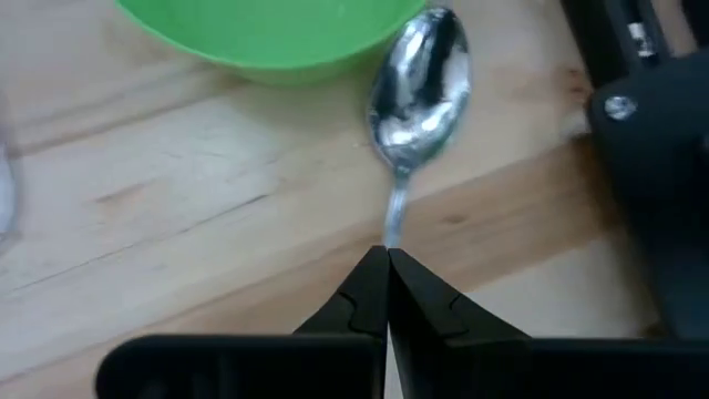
[request] What's the distance from my viewpoint to the point at 424,40?
A: 132mm
B: 236mm
[reply] A
[request] Need depth of the point at 561,153 from the camera.
A: 157mm
B: 72mm
[reply] A
[request] What's the z-distance of the point at 571,103 from the camera?
A: 158mm
B: 76mm
[reply] A
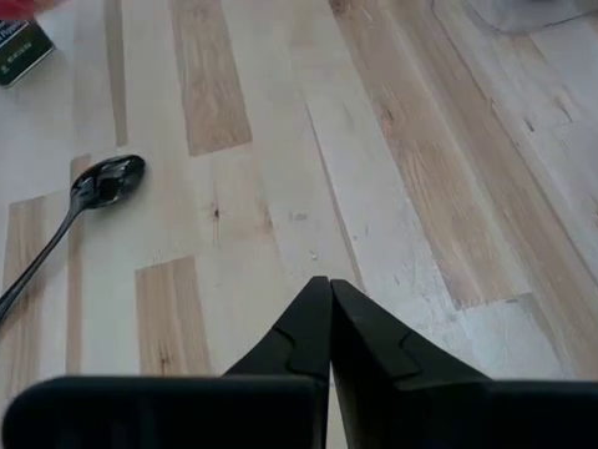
[request] What's the distance from my viewpoint to the point at 71,260?
A: 29mm
B: 255mm
C: 123mm
D: 60mm
[reply] B
[request] Need depth of the point at 574,354 from the camera.
A: 129mm
B: 207mm
[reply] B
[request] What's the z-distance of the point at 502,218 from the camera?
A: 417mm
B: 243mm
C: 715mm
[reply] B
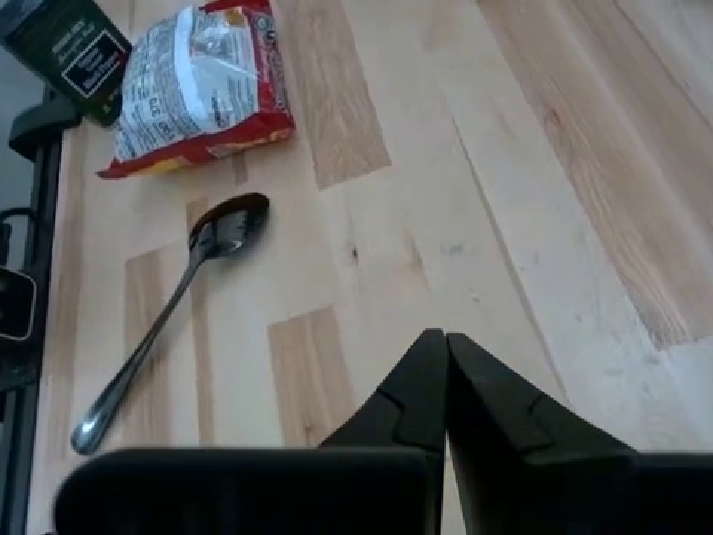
[request] What's the distance from my viewpoint to the point at 121,57?
A: 353mm
B: 171mm
[reply] A
[request] Need depth of the point at 342,34 from the camera.
A: 554mm
B: 344mm
[reply] B
[request] What's the z-distance of the point at 403,250 from the camera?
A: 519mm
B: 1043mm
C: 129mm
D: 258mm
[reply] D
